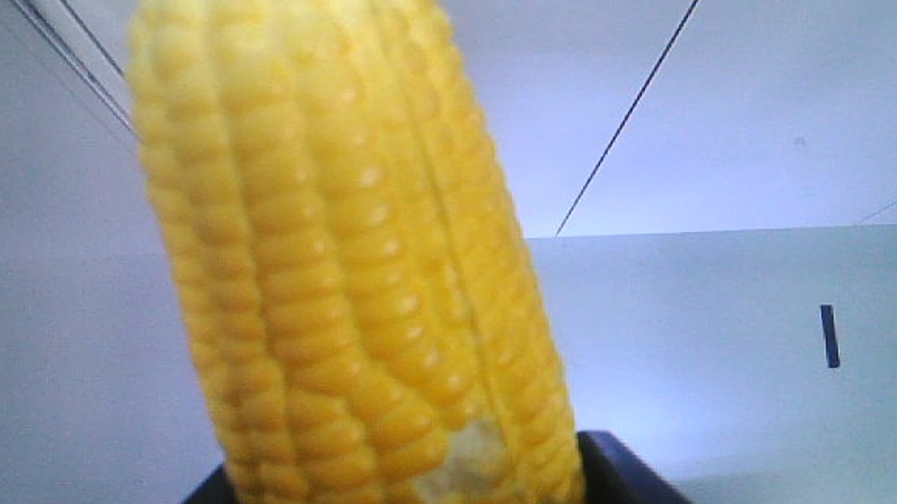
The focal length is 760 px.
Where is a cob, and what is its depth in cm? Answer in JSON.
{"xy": [373, 354], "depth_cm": 8.4}
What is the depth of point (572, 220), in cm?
99.0
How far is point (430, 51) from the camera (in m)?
0.090
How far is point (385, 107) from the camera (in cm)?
8.3
